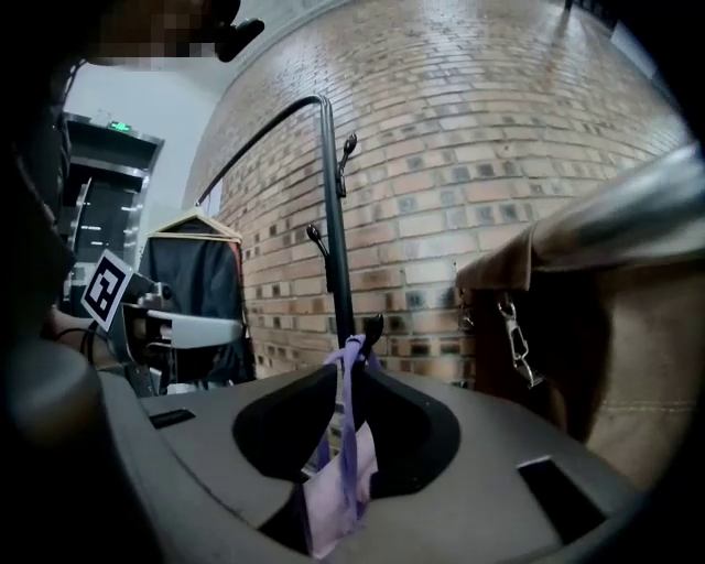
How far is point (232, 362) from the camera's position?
628 mm

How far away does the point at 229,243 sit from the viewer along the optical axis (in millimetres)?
685

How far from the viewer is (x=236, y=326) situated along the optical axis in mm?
157

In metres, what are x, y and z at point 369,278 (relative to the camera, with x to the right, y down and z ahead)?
(0.046, -0.011, 0.454)

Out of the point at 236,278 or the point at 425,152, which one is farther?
the point at 236,278

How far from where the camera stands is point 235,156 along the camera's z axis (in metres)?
0.43

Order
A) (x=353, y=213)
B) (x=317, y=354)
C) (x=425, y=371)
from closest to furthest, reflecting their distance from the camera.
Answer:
1. (x=425, y=371)
2. (x=353, y=213)
3. (x=317, y=354)

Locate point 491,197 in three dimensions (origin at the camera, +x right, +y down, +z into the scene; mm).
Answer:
(347, -211, 319)

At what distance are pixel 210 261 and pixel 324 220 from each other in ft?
1.86

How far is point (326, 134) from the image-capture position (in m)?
0.25

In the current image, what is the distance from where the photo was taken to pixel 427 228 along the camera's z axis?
38.9 cm

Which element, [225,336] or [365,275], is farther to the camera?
[365,275]

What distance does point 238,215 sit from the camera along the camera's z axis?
2.459 feet

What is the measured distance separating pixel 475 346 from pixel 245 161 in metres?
1.35

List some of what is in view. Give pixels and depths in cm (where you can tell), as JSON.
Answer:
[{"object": "metal clip", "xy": [512, 332]}, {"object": "pole", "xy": [333, 221], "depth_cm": 23.2}, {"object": "hanger", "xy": [196, 236]}, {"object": "purple strap", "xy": [344, 409]}, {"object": "short black hook", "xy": [373, 327]}]

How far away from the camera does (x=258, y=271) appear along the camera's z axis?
660 mm

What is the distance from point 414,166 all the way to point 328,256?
1.267 feet

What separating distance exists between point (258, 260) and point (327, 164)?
568mm
